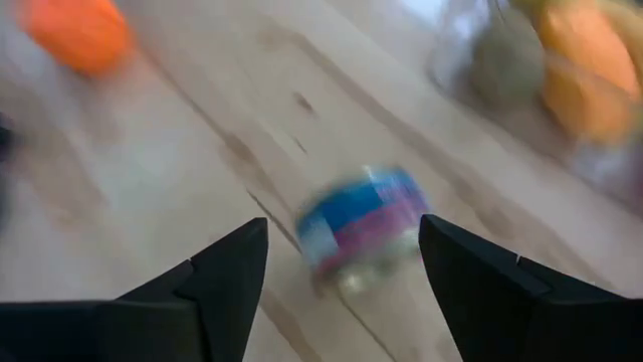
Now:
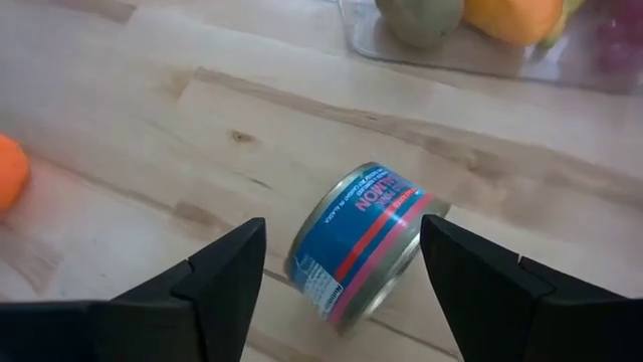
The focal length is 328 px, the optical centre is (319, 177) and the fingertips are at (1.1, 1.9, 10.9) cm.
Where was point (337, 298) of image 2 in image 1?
[328, 252]
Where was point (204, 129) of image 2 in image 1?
[278, 84]
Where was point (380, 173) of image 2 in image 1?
[404, 176]
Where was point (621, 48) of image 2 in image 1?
out of view
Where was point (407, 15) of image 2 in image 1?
[490, 69]
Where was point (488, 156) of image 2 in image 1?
[501, 216]
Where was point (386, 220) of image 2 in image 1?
[391, 211]
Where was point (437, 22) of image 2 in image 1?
[513, 86]
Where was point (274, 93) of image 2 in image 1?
[349, 81]
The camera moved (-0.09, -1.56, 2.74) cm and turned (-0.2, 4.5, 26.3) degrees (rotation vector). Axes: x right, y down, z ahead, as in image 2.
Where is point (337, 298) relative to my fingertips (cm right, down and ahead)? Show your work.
Same point in image 1: (328, 252)
Lens distortion: small
Without the rotation = (328, 252) rotated by (0.2, -4.5, -26.3) degrees = (335, 245)
Parallax in y = 245 − 298 = -53 px
Pixels from centre = 245 − 177 = 68 px
Depth = (focal length × move down − pixels from centre × move ahead) / parallax = (328 × (-1.56) − 68 × 2.74) / (-53) = (-511.68 − 186.32) / (-53) = -698 / (-53) = 13.2 cm
Right of the camera = (x − centre x) × depth / focal length = (337 − 319) × 13.2 / 328 = 0.7 cm
Down from the camera = (y − centre y) × depth / focal length = (298 − 177) × 13.2 / 328 = 4.9 cm
Offset = (right, down, depth) − fingertips = (0.7, 4.9, 13.2) − (1.1, 1.9, 10.9) = (-0.4, 3.0, 2.3) cm
Between the fingers? no
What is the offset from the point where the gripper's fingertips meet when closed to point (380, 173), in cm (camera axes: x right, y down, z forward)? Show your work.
Same point in image 1: (404, 176)
Lens distortion: small
Without the rotation = (404, 176) rotated by (0.2, -4.5, -26.3) degrees = (369, 144)
Parallax in y = 144 − 173 = -29 px
Pixels from centre = 144 − 177 = -33 px
Depth = (focal length × move down − pixels from centre × move ahead) / parallax = (328 × (-1.56) − (-33) × 2.74) / (-29) = (-511.68 − (-90.42)) / (-29) = -421.26 / (-29) = 14.5 cm
Right of the camera = (x − centre x) × depth / focal length = (380 − 319) × 14.5 / 328 = 2.7 cm
Down from the camera = (y − centre y) × depth / focal length = (173 − 177) × 14.5 / 328 = -0.2 cm
Offset = (right, down, depth) − fingertips = (2.7, -0.2, 14.5) − (1.1, 1.9, 10.9) = (1.6, -2.1, 3.6) cm
Between the fingers? no
